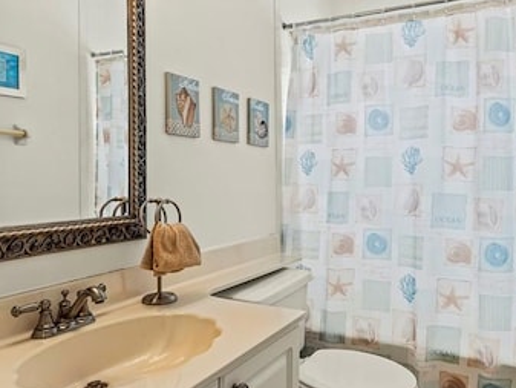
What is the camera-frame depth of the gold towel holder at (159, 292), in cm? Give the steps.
Edges: (167, 201), (159, 305)
True size across the view ~ 34.6 cm
Size in the image = sqrt((167 - 159)**2 + (305 - 201)**2) = 104 px
Focal length ~ 410 px
Depth = focal length * true size / size in the image = 410 * 34.6 / 104 = 136.4 cm
